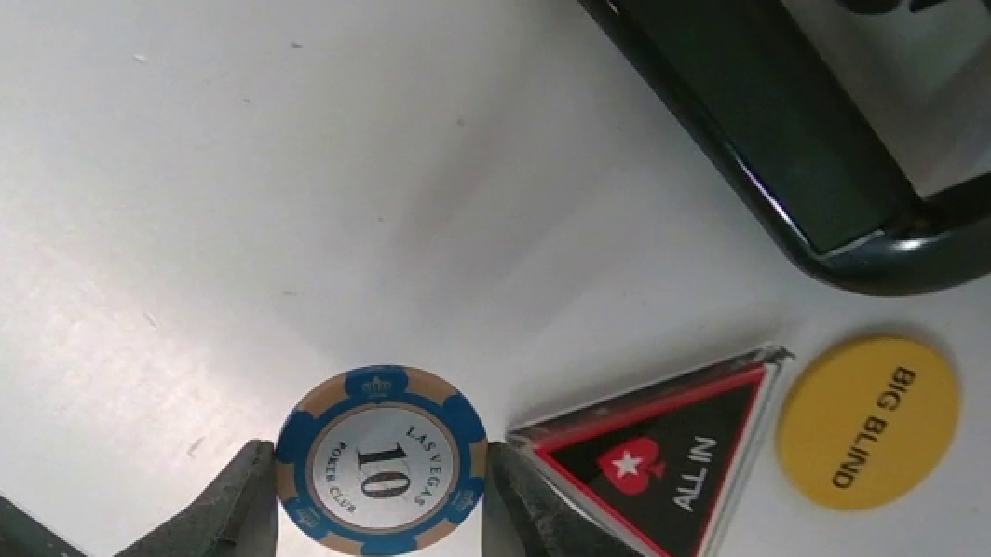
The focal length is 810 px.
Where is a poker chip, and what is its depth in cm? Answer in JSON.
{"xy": [382, 431], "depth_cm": 14.4}
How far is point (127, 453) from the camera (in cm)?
18.8
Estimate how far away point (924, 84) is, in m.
0.18
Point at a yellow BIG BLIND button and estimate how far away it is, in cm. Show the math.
Position in the image: (870, 412)
Edge pixels: (800, 489), (937, 352)
Apparent span = sqrt((937 - 800)**2 + (489 - 352)**2) = 194 px
True span ~ 4.7 cm
Depth = focal length * true span / apparent span = 810 * 4.7 / 194 = 19.6 cm
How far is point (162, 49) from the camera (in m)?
0.16
